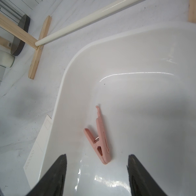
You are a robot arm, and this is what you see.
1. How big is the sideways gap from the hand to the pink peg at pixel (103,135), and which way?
right 0.3 in
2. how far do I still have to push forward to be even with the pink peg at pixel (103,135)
2.3 in
